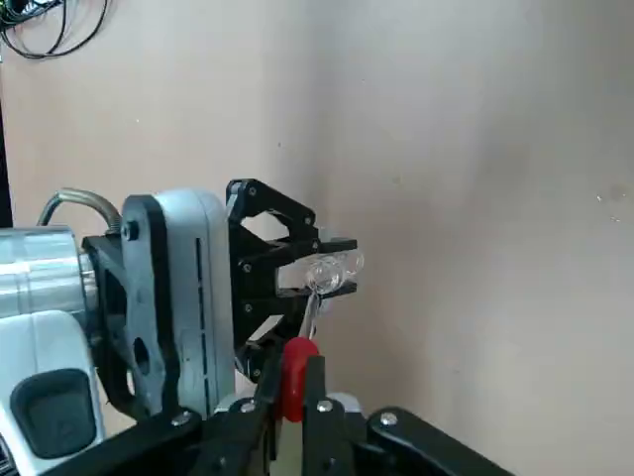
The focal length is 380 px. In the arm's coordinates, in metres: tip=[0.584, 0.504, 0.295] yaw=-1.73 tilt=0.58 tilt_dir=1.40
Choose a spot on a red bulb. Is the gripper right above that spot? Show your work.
Red bulb: pixel (294, 369)
Spot straight below the gripper: (464, 266)
Gap right in the image ≈ 0.007 m (measured in the arm's xy plane; from this camera angle, the point appears left of the landing spot)
Gap up in the image ≈ 0.008 m (measured in the arm's xy plane; from this camera angle, the point appears below the landing spot)
Image right, in the arm's axes = (cos(yaw), sin(yaw)) = (cos(-1.73), sin(-1.73)) = (-0.159, -0.987)
Image up, in the arm's axes = (-sin(yaw), cos(yaw)) = (0.987, -0.159)
Move = gap right × image right + gap up × image up = 0.007 × (-0.159, -0.987) + 0.008 × (0.987, -0.159) = (0.007, -0.008) m
Target = tip + move = (0.584, 0.504) + (0.007, -0.008) = (0.591, 0.496) m
Distance to move = √(0.007² + (-0.008)²) = 0.011 m
Lined up (within 0.02 m)? 0.011 < 0.02, so yes
